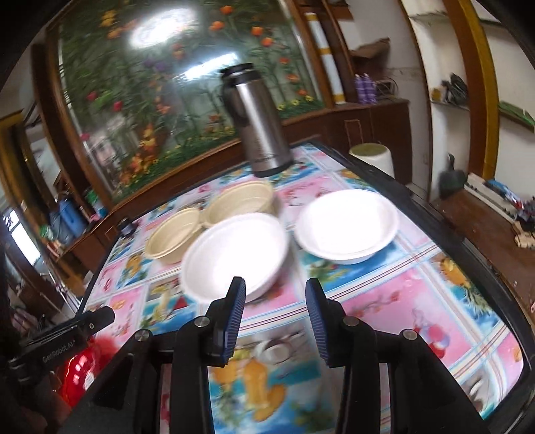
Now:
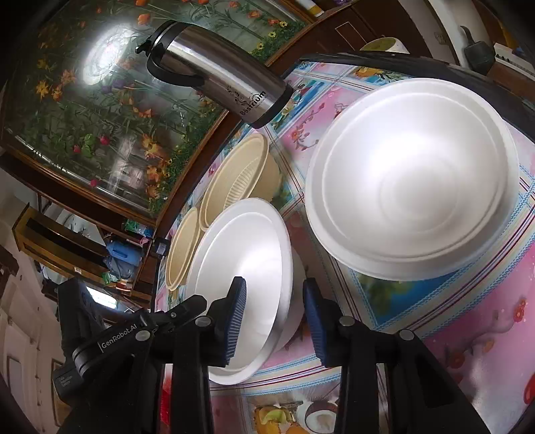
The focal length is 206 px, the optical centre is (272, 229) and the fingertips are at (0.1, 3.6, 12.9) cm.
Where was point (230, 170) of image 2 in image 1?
[238, 195]
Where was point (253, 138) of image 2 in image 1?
[261, 183]
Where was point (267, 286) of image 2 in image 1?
[253, 269]
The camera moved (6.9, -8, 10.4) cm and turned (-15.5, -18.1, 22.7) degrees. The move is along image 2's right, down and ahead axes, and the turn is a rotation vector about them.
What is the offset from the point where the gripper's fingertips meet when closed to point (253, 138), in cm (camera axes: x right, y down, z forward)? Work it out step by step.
In image 1: (261, 183)
Lens distortion: small
Corrected for the turn = (261, 183) rotated by (15.5, 18.1, -22.7) degrees = (297, 114)
Disparity in x = 297 - 253 = 44 px
Pixels from centre = 297 - 272 = 25 px
Depth = (focal length * move right - pixels from centre * move ahead) / disparity = (206 * 6.9 - 25 * 10.4) / 44 = (1421.4 - 260) / 44 = 1161.4 / 44 = 26.4 cm
Right of the camera ~ -2.6 cm
Down from the camera ~ -12.6 cm
From the fingertips = (right, down, depth) - fingertips = (-2.6, -12.6, 26.4) - (0.1, 3.6, 12.9) = (-2.7, -16.2, 13.5) cm
Between the fingers? no
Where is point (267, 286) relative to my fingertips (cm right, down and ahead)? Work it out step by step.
In image 1: (253, 269)
Lens distortion: small
Corrected for the turn = (253, 269) rotated by (15.5, 18.1, -22.7) degrees = (324, 205)
Disparity in y = 205 - 286 = -81 px
Pixels from centre = 205 - 229 = -24 px
Depth = (focal length * move down - pixels from centre * move ahead) / disparity = (206 * (-8) - (-24) * 10.4) / (-81) = (-1648 - (-249.6)) / (-81) = -1398.4 / (-81) = 17.3 cm
Right of the camera = (x - centre x) * depth / focal length = (267 - 272) * 17.3 / 206 = -0.4 cm
Down from the camera = (y - centre y) * depth / focal length = (286 - 229) * 17.3 / 206 = 4.8 cm
From the fingertips = (right, down, depth) - fingertips = (-0.4, 4.8, 17.3) - (0.1, 3.6, 12.9) = (-0.5, 1.2, 4.4) cm
Between the fingers? no
